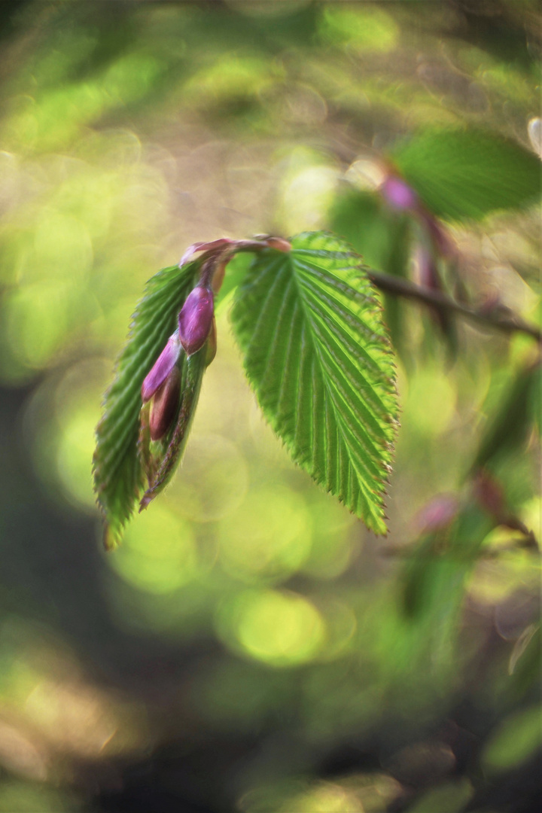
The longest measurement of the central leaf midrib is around 3.7 cm.
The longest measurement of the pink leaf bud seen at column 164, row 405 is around 1.0 cm.
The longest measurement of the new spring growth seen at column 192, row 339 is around 3.7 cm.
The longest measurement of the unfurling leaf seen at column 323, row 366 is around 4.3 cm.
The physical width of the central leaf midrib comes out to 0.1 cm.
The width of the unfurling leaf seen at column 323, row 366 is 2.0 cm.
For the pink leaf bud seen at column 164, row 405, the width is 0.3 cm.
